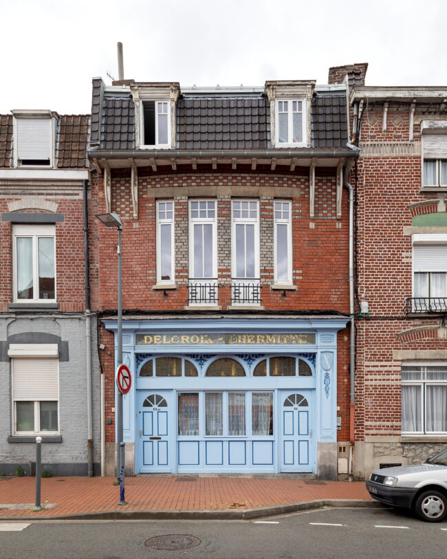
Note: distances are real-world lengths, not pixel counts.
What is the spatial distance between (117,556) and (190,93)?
34.4 ft

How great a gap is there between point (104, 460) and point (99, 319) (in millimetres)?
3409

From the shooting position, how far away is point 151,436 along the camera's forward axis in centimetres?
1274

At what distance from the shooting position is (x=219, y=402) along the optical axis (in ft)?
42.3

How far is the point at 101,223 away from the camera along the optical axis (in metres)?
13.0

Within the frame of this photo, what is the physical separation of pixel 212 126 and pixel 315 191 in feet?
9.87

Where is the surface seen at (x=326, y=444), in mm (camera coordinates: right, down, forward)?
(2449, 3931, 12430)

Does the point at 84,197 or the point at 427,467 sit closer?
the point at 427,467

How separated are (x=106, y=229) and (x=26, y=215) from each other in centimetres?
208

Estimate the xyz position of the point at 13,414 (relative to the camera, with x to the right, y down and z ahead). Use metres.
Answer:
(-5.22, 3.35, 12.98)

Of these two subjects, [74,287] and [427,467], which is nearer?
[427,467]

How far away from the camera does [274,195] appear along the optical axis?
42.0 ft

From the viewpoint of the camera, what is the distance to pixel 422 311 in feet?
41.5

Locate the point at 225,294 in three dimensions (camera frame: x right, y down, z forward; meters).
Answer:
(0.06, 0.37, 12.62)

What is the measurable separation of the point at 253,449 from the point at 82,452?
4.18m

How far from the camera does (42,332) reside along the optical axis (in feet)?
42.3

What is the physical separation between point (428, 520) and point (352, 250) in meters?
6.13

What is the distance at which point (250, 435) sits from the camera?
12758 mm

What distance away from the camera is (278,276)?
12930mm

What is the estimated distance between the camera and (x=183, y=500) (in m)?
10.3
